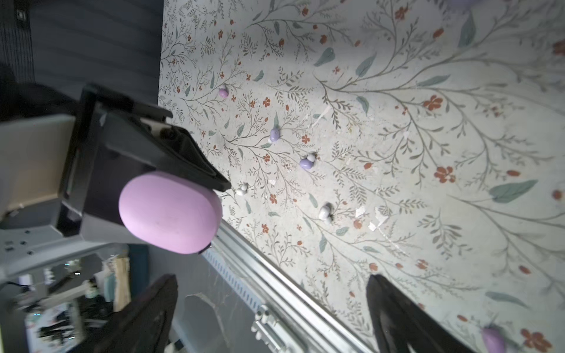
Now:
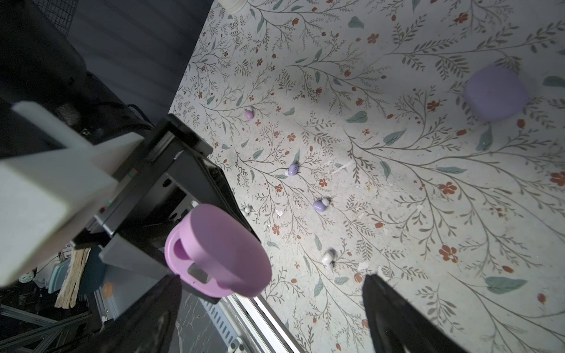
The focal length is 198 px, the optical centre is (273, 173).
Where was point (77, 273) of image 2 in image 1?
[124, 280]
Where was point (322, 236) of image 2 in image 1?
[316, 193]
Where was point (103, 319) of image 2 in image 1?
hidden
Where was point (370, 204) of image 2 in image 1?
[355, 147]
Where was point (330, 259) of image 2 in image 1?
[327, 213]
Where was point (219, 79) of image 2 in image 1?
[190, 67]
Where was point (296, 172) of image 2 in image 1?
[278, 136]
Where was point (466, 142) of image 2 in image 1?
[446, 42]
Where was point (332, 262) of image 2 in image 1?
[329, 216]
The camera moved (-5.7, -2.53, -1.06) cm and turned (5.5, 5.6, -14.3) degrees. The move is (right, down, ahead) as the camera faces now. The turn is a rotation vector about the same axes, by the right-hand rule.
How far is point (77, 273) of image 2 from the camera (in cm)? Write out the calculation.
Same point in image 1: (124, 280)
Lens distortion: small, but non-square pixels can throw off triangulation
Depth ≈ 63.9 cm
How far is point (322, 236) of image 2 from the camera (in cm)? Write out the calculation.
Same point in image 1: (316, 193)
Lens distortion: small
Without the rotation = (316, 193) rotated by (-5.5, -5.6, 14.3) degrees = (288, 220)
Disparity in x = 288 − 322 = -34 px
Pixels from centre = 288 − 273 = 15 px
Depth = (focal length × move right − pixels from centre × move ahead) / disparity = (198 × (-5.7) − 15 × (-1.06)) / (-34) = (-1128.6 − (-15.9)) / (-34) = -1112.7 / (-34) = 32.7 cm
